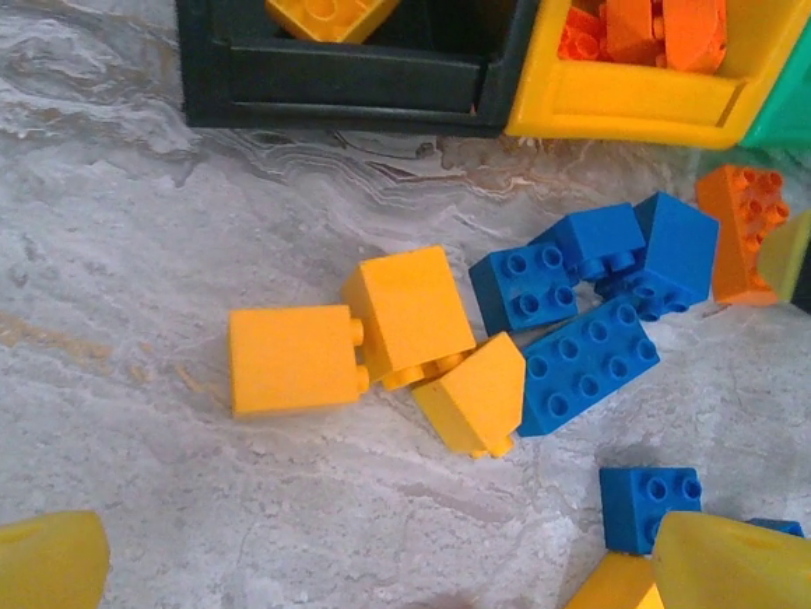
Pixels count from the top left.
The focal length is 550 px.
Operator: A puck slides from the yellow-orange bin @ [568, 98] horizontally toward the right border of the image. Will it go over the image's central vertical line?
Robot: no
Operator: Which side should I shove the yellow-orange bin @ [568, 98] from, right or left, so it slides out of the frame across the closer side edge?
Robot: left
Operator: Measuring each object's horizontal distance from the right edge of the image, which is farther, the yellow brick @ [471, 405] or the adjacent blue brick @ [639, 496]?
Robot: the yellow brick
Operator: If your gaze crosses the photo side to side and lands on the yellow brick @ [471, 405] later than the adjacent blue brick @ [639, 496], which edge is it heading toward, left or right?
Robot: left
